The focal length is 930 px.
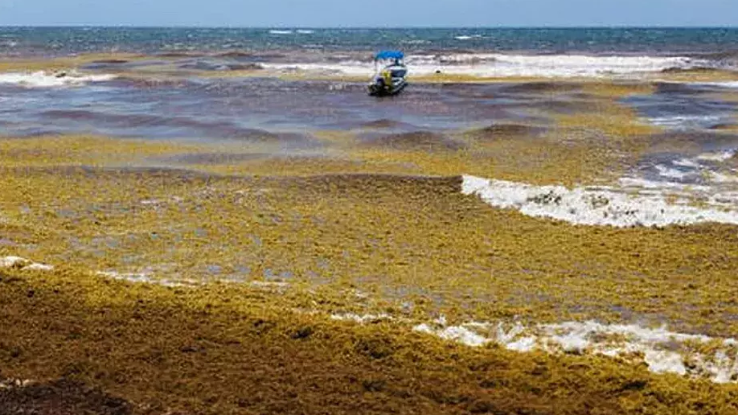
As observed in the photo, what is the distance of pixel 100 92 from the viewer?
41.4m

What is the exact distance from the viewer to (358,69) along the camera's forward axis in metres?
63.9

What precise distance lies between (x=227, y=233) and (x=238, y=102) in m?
23.2

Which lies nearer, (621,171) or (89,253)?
(89,253)

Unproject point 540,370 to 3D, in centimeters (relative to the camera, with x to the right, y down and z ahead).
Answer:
(156, 149, 854)

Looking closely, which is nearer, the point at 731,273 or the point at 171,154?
the point at 731,273

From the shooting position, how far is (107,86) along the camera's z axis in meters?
44.8

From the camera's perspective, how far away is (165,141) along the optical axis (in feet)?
80.0

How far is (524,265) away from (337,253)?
2.54 metres

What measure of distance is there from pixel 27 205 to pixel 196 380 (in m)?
8.98

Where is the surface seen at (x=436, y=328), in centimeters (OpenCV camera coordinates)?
(70, 127, 977)

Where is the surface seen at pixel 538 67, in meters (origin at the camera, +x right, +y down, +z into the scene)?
(11.84, -9.83, 67.02)

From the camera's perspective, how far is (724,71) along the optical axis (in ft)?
199

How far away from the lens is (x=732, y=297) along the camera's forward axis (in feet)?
36.7

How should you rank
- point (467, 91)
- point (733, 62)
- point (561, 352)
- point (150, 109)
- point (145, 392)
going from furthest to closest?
point (733, 62) → point (467, 91) → point (150, 109) → point (561, 352) → point (145, 392)

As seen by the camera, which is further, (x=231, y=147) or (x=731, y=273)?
(x=231, y=147)

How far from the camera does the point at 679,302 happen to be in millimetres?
10972

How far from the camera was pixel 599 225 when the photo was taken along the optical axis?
1482 cm

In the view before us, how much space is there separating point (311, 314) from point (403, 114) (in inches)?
905

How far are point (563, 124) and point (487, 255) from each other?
1717 cm

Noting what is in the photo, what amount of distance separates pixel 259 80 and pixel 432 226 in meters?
37.2

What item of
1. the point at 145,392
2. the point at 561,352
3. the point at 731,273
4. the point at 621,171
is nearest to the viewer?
the point at 145,392

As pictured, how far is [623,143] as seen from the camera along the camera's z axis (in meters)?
25.1
